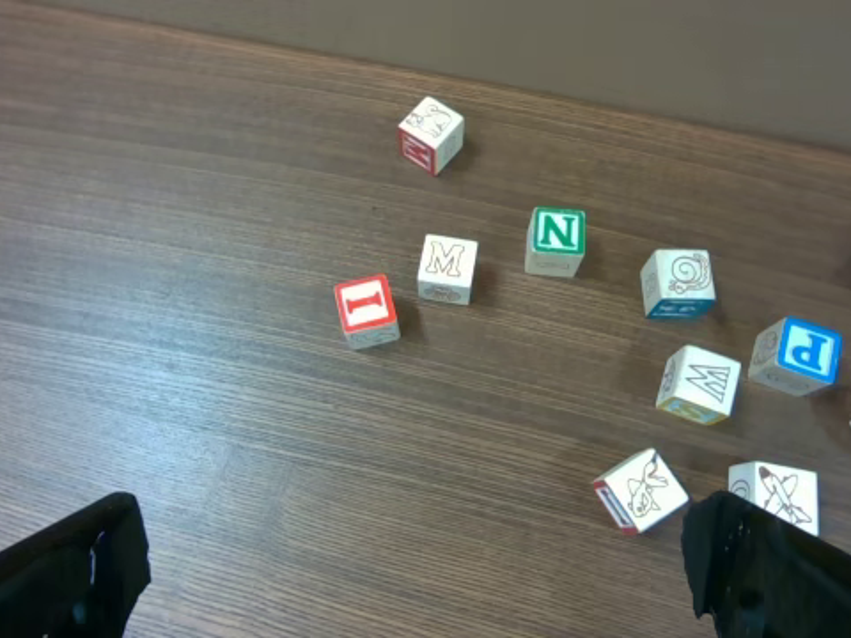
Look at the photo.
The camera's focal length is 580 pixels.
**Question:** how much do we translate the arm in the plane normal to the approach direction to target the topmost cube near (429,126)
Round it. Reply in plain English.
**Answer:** Slide 0.00 meters right and 0.02 meters up.

